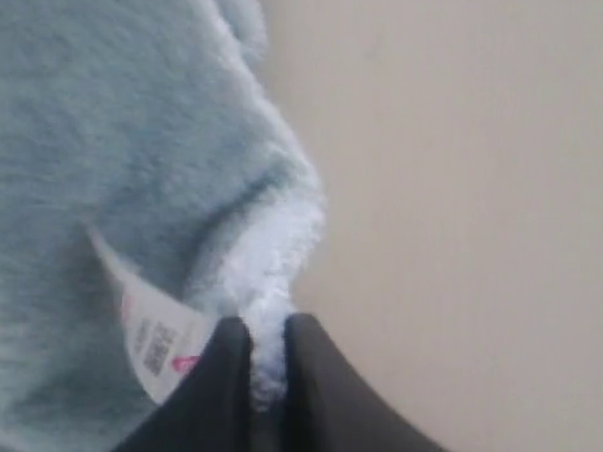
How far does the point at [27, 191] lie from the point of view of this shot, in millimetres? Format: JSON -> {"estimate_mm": 157}
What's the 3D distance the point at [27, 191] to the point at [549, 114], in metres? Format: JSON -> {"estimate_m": 0.141}
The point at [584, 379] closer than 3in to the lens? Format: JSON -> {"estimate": false}
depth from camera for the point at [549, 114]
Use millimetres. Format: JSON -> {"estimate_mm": 183}
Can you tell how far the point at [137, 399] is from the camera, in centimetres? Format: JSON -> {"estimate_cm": 16.2}
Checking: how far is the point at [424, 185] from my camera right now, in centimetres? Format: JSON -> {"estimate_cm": 18.3}
